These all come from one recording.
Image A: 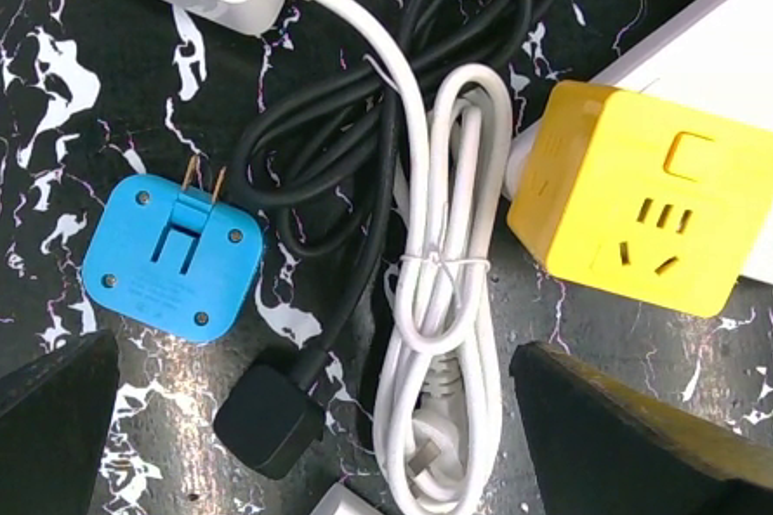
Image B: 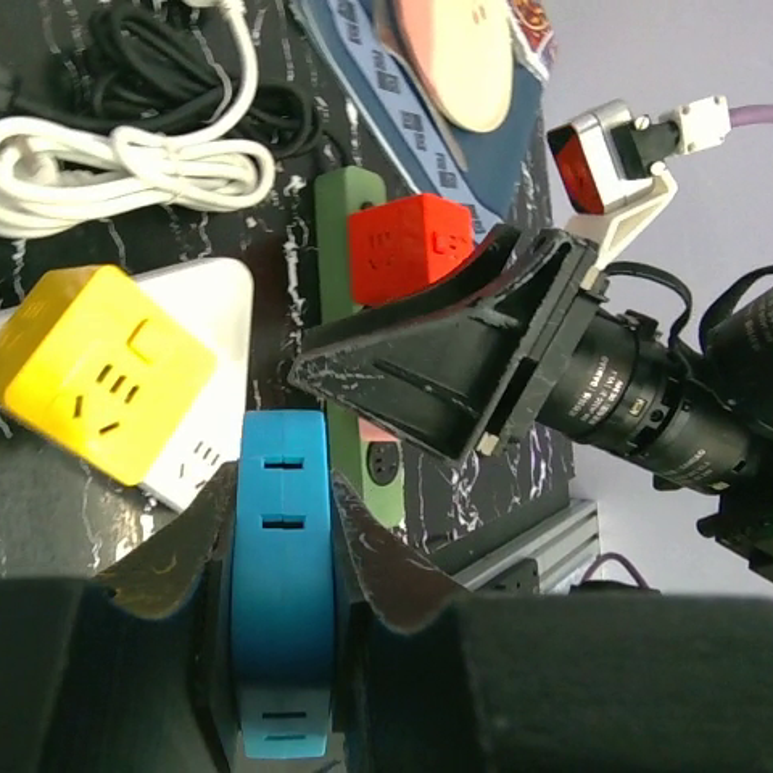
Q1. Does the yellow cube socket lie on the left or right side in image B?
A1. left

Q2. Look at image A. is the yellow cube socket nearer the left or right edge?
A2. right

